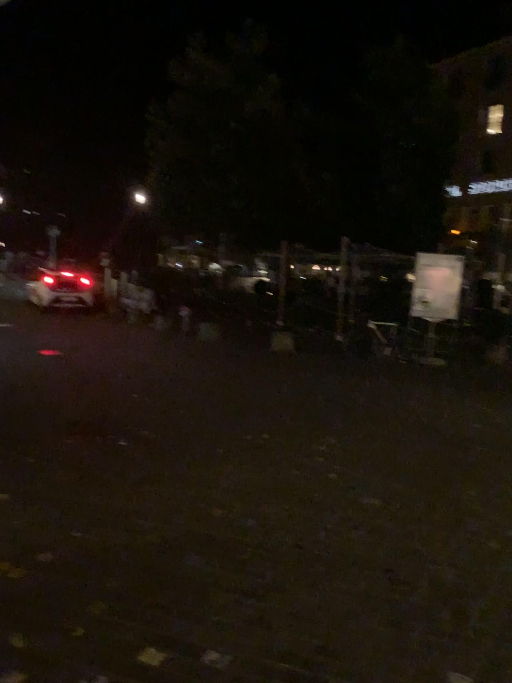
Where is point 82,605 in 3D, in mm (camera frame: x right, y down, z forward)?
(-819, 1290, 2703)

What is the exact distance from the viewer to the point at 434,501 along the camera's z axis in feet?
13.9

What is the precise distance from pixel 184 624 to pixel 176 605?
16cm

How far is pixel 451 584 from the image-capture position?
10.1 ft

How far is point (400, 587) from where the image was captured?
3008mm

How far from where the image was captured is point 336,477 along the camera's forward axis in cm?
468

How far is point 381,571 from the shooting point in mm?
3164

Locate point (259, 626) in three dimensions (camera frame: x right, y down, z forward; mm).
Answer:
(17, 1347, 2617)

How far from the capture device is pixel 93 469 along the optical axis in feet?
15.2

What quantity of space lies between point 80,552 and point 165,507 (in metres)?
0.81

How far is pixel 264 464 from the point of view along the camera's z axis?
4984 millimetres

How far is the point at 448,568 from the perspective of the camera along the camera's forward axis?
3244 millimetres

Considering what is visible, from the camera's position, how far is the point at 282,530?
364cm

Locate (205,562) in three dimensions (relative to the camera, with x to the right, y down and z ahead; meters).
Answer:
(-0.28, 1.28, 3.17)

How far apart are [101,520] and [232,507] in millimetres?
894
